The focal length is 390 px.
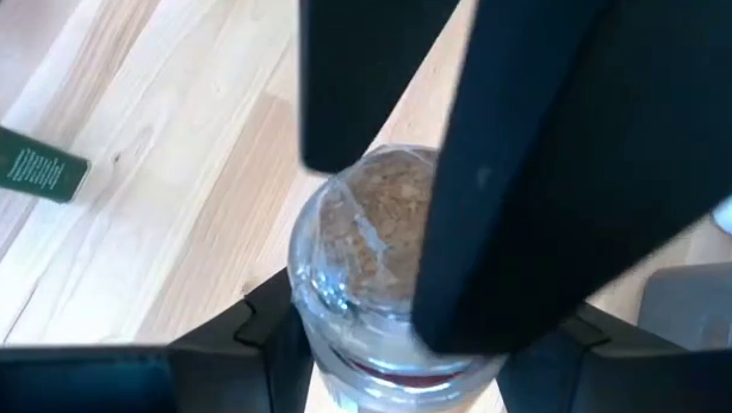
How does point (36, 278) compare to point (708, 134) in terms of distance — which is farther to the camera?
point (36, 278)

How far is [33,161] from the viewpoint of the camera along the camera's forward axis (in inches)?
8.02

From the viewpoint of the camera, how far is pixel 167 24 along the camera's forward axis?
268 mm

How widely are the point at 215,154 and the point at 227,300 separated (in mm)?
96

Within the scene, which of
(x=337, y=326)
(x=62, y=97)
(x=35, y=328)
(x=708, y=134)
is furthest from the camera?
(x=62, y=97)

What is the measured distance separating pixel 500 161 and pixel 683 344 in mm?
296

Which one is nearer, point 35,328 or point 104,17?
point 35,328

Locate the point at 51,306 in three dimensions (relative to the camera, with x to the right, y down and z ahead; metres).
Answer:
(-0.193, 0.061, 0.236)

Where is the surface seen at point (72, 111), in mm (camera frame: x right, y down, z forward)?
(-195, -63, 253)

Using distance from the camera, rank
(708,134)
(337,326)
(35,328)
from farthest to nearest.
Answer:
(35,328)
(337,326)
(708,134)

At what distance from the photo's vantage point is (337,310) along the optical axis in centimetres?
6.6

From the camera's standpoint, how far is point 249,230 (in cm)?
25.5

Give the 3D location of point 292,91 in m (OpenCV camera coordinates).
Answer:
(-0.051, -0.081, 0.271)

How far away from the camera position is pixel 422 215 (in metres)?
0.066

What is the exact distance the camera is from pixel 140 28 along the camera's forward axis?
0.266 meters

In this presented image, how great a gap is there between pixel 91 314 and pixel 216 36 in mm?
200

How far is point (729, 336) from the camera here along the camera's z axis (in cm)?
21.6

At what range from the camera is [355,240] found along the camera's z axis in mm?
65

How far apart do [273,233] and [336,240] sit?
0.651 ft

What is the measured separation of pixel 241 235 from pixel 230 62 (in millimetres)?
121

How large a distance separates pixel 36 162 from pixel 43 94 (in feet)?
0.259

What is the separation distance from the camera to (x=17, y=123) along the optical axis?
0.815 ft
